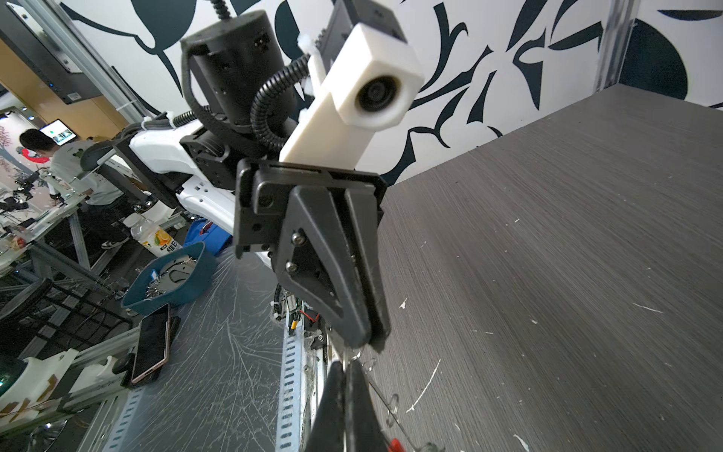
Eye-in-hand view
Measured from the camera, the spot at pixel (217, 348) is 53 centimetres away.
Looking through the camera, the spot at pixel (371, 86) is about 11 centimetres away.
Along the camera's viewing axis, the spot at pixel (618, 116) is 51 centimetres out.
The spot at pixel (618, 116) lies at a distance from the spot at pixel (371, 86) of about 69 centimetres.
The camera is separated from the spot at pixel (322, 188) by 15 centimetres.
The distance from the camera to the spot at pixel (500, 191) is 50 centimetres.
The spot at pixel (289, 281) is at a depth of 16 centimetres.
